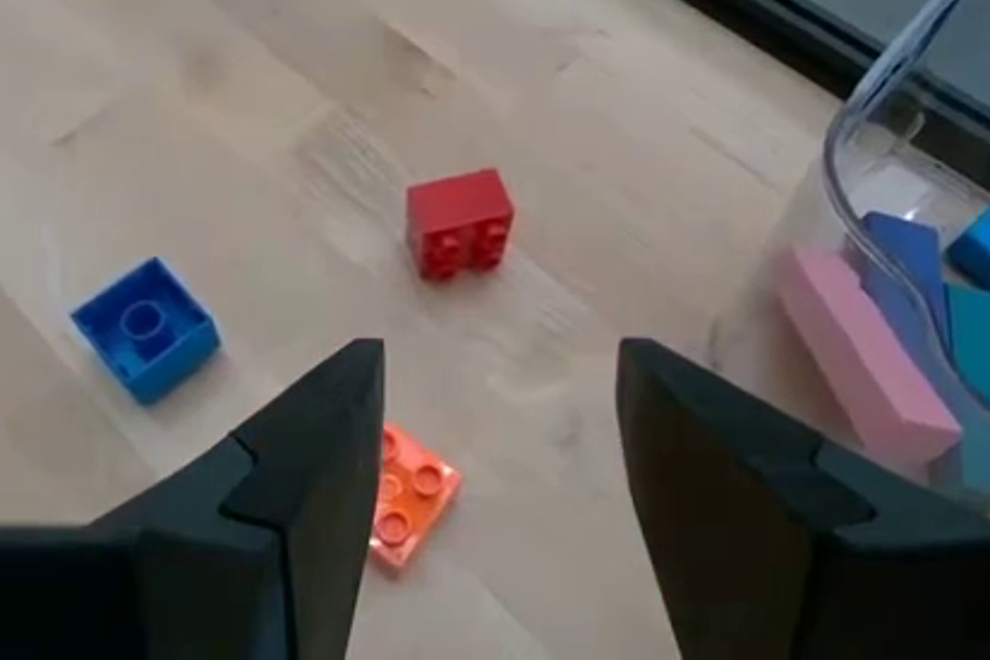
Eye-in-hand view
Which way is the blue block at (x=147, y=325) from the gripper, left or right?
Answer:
From what I can see, left.
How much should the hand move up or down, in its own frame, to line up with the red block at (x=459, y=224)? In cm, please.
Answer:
Move 3.2cm down.
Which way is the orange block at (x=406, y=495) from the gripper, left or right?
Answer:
From what I can see, left.
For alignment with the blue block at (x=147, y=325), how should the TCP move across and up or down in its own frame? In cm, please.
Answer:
Shift 10.0cm to the left and 5.9cm down.
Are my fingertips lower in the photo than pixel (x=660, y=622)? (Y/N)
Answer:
N.
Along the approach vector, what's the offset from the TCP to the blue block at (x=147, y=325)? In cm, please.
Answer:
12.6cm more.
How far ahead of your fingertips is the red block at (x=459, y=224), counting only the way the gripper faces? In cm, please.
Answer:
It's 14.4cm.
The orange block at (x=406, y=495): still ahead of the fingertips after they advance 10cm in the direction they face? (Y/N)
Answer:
N
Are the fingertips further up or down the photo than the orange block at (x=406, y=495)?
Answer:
The fingertips are further up in the photo.
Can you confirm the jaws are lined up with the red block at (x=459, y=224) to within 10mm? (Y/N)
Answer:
N
